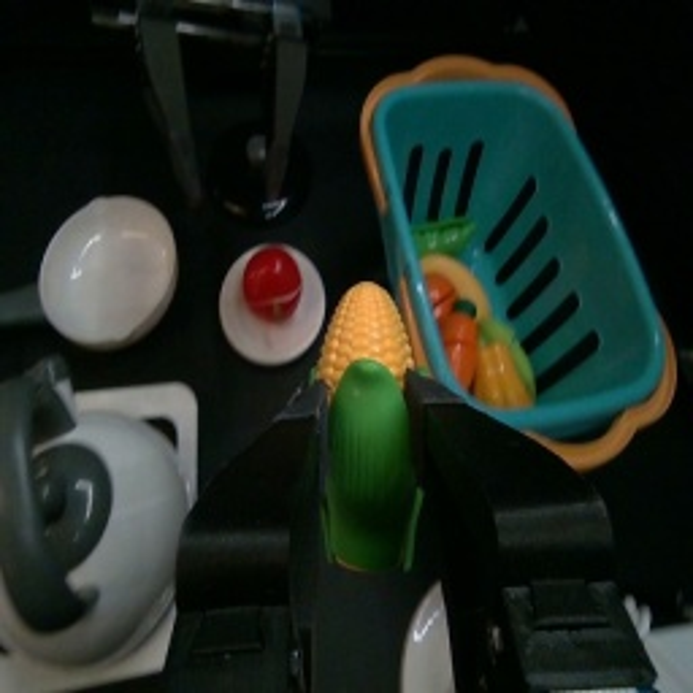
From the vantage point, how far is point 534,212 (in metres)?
0.397

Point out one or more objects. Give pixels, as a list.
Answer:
- upright teal slatted basket (602, 320)
- corn (369, 407)

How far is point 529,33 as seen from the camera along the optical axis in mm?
601

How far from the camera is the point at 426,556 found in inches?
13.41

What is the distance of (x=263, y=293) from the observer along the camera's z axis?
0.365m
